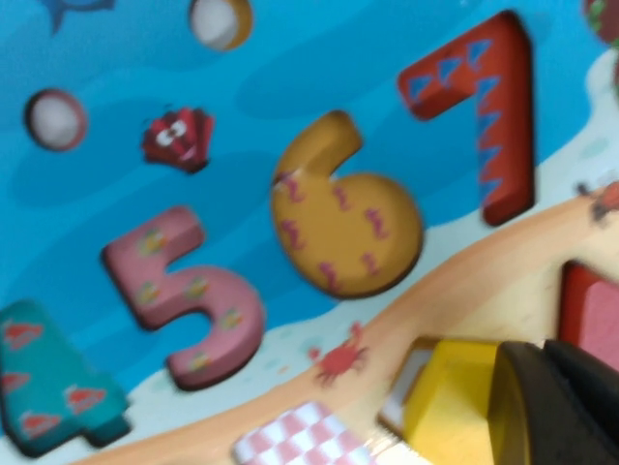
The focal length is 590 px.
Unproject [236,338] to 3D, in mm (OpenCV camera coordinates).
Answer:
(-17, 22, 131)

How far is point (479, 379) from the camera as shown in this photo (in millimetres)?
121

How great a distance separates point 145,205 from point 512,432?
0.271ft

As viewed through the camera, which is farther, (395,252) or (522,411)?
(395,252)

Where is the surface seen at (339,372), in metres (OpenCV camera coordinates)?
(0.006, 0.031, 0.134)

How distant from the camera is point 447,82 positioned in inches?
4.73

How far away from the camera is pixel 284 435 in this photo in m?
0.140

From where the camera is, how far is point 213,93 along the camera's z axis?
0.119 m

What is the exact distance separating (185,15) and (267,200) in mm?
40

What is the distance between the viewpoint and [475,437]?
12.3 cm

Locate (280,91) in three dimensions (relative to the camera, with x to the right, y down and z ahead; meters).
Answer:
(-0.006, -0.030, 0.119)

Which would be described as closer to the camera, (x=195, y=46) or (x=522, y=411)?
(x=522, y=411)

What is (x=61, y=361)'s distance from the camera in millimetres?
132

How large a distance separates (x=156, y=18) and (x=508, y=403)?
3.83 inches

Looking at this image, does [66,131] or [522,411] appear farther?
[66,131]

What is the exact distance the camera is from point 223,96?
11.9cm

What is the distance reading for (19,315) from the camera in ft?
0.424

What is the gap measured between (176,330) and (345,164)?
52 mm

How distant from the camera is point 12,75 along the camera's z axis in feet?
0.381

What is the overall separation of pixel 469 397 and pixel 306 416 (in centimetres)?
3.8

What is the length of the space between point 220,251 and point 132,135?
0.030 m
